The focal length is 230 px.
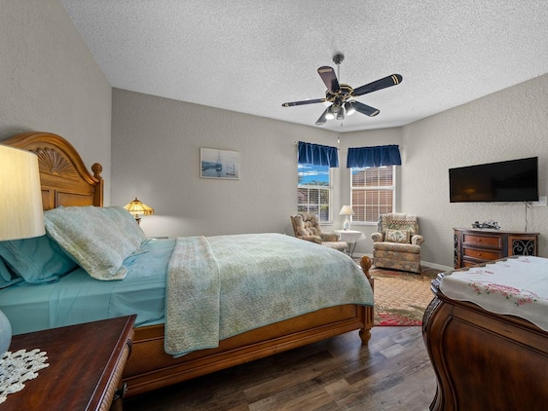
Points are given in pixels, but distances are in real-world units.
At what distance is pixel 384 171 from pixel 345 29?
133 inches

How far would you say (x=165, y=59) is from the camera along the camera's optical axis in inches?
107

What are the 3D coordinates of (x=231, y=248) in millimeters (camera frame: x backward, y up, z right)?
(-2137, -399, -383)

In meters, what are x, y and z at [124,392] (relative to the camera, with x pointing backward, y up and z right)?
(-0.89, -0.70, -0.56)

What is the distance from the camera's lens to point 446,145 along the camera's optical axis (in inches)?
154

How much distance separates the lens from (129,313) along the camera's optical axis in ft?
4.03

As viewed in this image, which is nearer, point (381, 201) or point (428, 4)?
point (428, 4)

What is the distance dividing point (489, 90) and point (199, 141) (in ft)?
14.6

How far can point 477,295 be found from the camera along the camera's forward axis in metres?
0.84

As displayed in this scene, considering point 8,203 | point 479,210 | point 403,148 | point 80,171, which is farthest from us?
point 403,148

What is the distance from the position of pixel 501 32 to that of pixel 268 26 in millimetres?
2240

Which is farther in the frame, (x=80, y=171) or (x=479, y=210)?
(x=479, y=210)

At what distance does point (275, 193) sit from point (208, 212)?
131 cm

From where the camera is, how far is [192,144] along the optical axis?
3848mm

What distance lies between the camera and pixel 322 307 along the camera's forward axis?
1.67m

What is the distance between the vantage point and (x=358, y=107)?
253 cm

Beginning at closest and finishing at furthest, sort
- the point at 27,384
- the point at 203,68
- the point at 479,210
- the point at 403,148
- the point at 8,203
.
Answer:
1. the point at 27,384
2. the point at 8,203
3. the point at 203,68
4. the point at 479,210
5. the point at 403,148

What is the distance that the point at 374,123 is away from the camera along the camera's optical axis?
4.47 m

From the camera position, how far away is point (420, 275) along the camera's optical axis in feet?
12.1

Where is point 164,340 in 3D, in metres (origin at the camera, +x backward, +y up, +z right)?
(-1.29, -0.74, -0.59)

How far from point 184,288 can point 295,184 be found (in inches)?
142

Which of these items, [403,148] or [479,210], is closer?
[479,210]

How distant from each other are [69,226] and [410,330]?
271cm
